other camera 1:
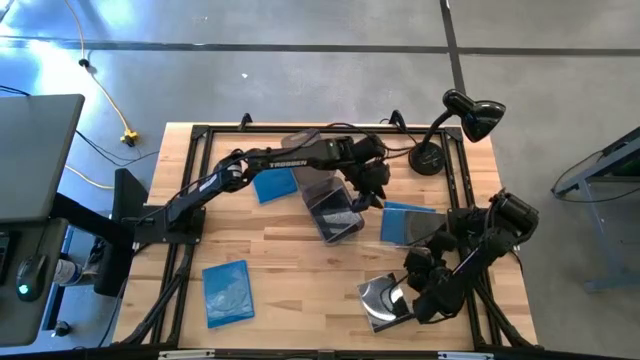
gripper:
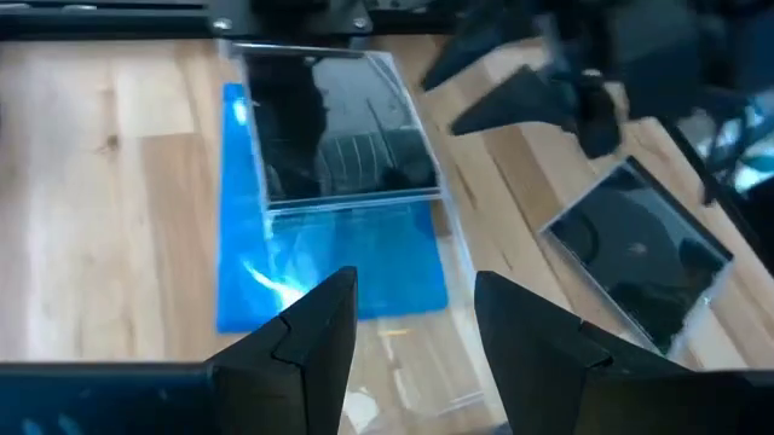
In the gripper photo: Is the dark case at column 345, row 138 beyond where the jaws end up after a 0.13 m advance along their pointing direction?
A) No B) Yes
B
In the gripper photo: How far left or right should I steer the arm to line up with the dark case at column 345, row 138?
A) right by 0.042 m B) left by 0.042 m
B
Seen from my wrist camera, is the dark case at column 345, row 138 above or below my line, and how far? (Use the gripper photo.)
Up by 0.017 m.
